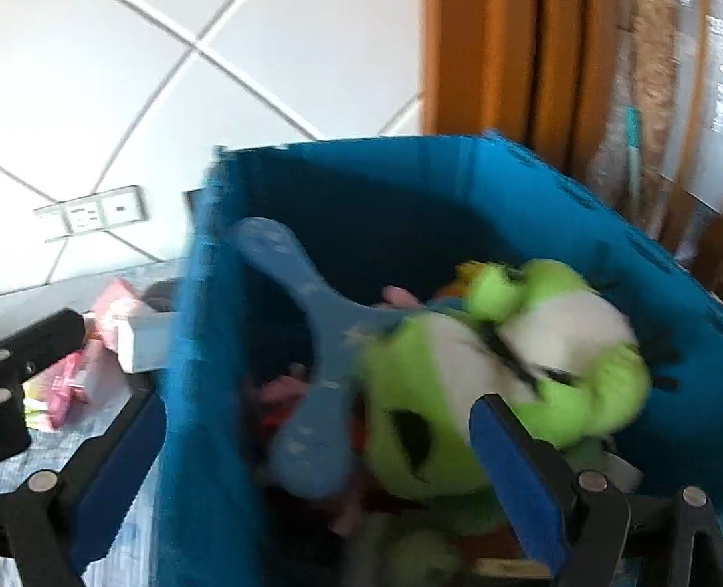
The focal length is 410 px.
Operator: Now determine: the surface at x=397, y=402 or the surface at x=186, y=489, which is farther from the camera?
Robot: surface at x=397, y=402
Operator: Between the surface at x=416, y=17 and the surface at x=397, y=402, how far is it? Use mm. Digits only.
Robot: 777
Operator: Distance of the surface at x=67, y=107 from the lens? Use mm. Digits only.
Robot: 566
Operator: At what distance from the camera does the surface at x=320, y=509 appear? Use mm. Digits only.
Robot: 257
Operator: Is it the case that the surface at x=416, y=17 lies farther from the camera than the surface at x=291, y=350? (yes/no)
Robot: Yes.
